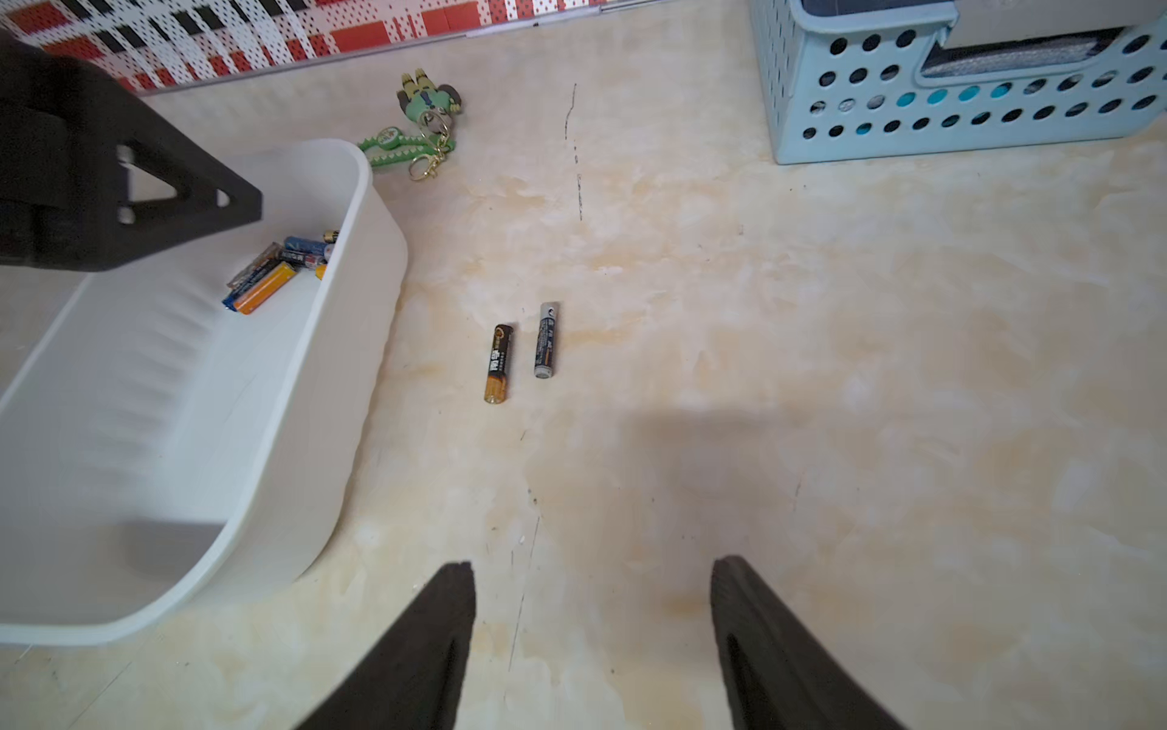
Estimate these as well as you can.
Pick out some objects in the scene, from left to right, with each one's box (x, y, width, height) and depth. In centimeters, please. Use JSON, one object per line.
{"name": "white plastic bin", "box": [0, 140, 407, 504], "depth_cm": 25.0}
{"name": "battery", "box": [233, 262, 62, 53], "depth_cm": 29.1}
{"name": "battery", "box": [283, 236, 51, 25], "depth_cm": 30.0}
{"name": "green keychain", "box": [359, 69, 102, 112], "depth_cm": 34.0}
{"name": "battery", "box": [484, 324, 29, 80], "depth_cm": 22.4}
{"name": "battery", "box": [534, 302, 25, 77], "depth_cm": 22.5}
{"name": "light blue plastic basket", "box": [751, 0, 416, 164], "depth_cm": 21.4}

